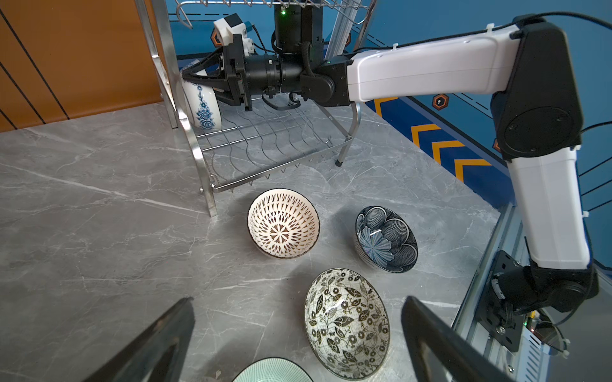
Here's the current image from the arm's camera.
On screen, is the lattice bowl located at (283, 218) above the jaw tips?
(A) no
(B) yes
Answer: B
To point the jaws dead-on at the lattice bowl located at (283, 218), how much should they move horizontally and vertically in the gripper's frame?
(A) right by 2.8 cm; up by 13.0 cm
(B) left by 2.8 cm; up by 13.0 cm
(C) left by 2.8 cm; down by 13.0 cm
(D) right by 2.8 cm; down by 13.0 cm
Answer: C
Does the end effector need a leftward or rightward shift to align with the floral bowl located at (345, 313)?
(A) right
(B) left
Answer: A
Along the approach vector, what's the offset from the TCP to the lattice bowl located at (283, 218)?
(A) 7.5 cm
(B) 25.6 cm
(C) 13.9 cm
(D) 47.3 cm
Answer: B
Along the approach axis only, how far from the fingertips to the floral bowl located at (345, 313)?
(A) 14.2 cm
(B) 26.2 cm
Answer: A
